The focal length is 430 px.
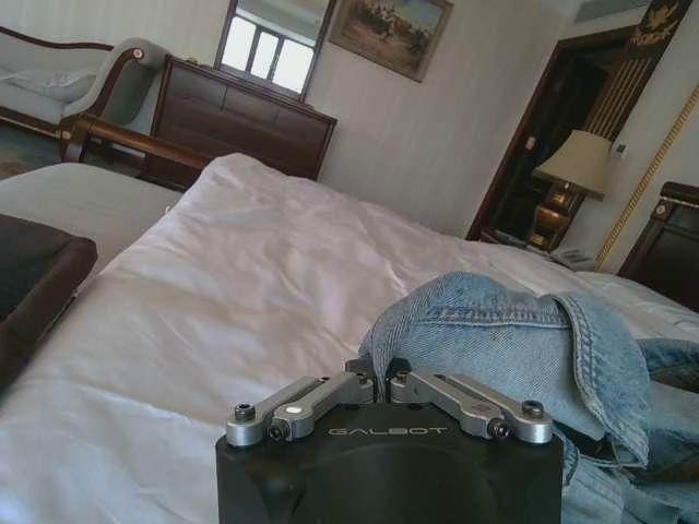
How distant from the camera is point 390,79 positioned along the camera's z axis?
3.442 meters

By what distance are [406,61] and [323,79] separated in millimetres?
678

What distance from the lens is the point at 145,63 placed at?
8.410 feet

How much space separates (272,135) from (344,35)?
1.019m

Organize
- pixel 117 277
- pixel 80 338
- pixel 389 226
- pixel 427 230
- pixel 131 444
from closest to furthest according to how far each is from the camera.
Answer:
pixel 131 444 → pixel 80 338 → pixel 117 277 → pixel 389 226 → pixel 427 230

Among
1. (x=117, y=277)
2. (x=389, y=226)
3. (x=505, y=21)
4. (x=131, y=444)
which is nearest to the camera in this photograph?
(x=131, y=444)

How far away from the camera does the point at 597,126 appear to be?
110.04 inches

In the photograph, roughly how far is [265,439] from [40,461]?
0.685ft

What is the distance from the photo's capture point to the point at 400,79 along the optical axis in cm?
345.3

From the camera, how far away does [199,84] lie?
2807mm

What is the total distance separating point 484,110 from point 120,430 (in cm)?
388.9

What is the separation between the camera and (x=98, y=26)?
117.31 inches

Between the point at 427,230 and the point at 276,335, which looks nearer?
the point at 276,335

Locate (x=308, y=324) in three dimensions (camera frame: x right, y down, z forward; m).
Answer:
(-0.059, 0.078, 0.594)

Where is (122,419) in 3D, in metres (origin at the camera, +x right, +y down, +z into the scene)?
(-0.162, 0.108, 0.302)

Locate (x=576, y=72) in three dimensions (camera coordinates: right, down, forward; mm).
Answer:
(1820, -1583, 3454)

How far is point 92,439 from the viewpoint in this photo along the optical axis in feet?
0.916

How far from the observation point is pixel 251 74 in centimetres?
324.4

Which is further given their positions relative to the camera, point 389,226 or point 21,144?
point 21,144

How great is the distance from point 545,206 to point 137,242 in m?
2.558

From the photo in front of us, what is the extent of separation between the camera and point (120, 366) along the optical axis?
349mm

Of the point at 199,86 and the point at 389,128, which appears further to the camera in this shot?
the point at 389,128

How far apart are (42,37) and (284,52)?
165.1cm
